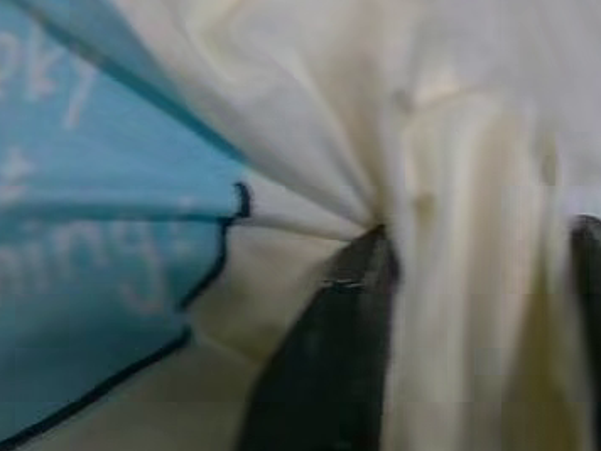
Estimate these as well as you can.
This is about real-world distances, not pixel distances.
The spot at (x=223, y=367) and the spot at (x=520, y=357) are five centimetres apart.
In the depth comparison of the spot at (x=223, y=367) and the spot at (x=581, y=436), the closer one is the spot at (x=581, y=436).
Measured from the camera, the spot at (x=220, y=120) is eleven centimetres away.
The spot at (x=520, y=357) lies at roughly ten centimetres from the camera.
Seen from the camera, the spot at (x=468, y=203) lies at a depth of eleven centimetres.
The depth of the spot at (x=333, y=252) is eleven centimetres.
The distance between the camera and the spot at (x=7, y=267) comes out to ten centimetres.
